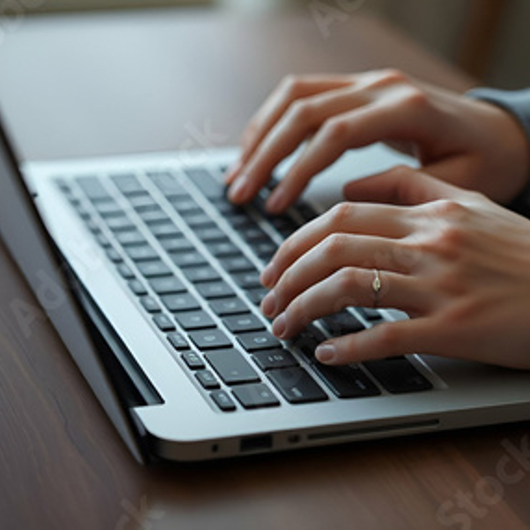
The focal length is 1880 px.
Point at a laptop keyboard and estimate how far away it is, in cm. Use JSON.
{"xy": [221, 290], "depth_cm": 97.4}
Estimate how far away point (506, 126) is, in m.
1.129
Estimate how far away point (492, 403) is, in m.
0.877
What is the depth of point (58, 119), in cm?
124.6
